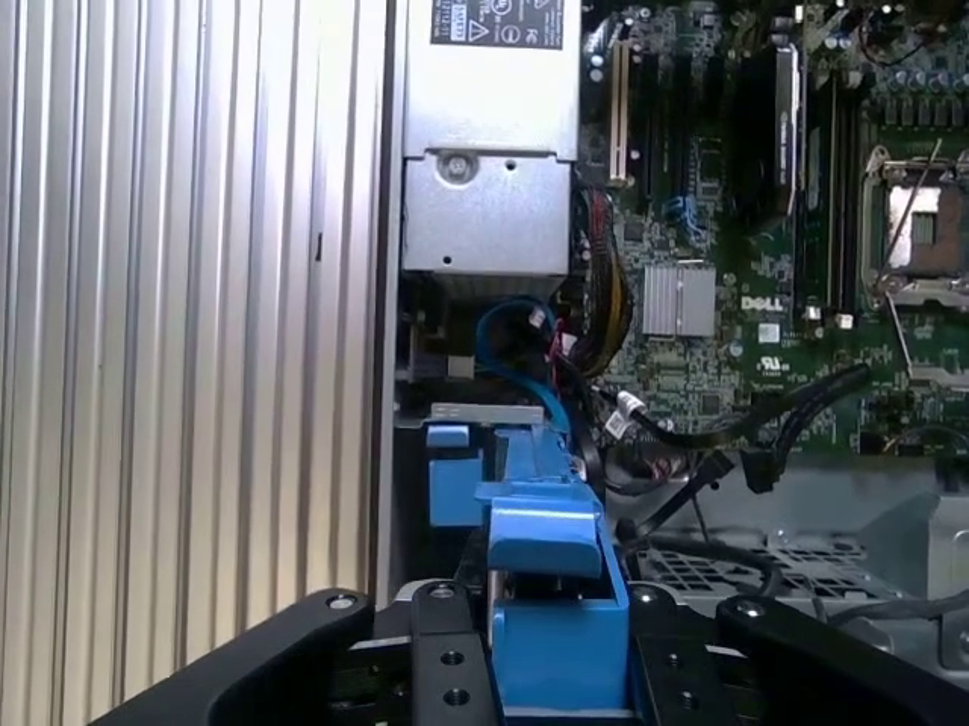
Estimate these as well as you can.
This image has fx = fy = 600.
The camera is 38.7 cm above the work surface.
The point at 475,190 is 16.4 cm above the work surface.
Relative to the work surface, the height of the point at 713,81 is 2.5 cm.
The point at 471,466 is 15.2 cm above the work surface.
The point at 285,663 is 29.6 cm above the work surface.
